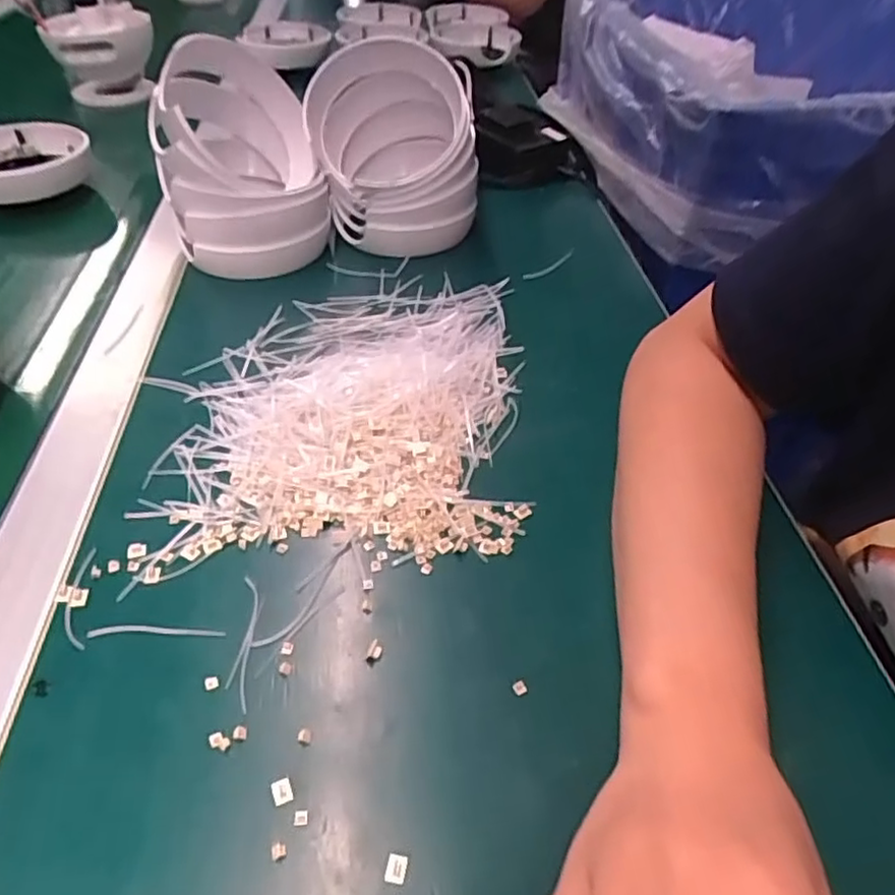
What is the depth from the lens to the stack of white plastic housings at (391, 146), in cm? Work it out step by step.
Edges: (389, 35), (389, 256)
Actual size parallel to the image plane ≈ 16.6 cm
Apparent size = 256 - 35 = 221 px
Focal length ≈ 680 px
Depth = focal length · actual size / apparent size = 680 · 16.6 / 221 = 51.1 cm
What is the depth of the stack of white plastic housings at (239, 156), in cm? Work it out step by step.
Edges: (191, 34), (271, 278)
Actual size parallel to the image plane ≈ 18.3 cm
Apparent size = √((271 - 191)² + (278 - 34)²) = 257 px
Depth = focal length · actual size / apparent size = 680 · 18.3 / 257 = 48.4 cm
